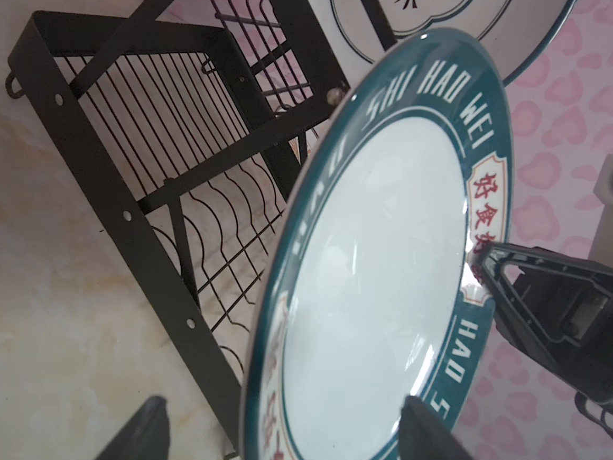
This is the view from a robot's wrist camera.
If you counted objects on each side of the photo's vertical midline, which side's count, left or right, would include the dish rack at (183, 115)? left
Is the part of the dish rack at (183, 115) lost if only the left half of the frame is kept? no
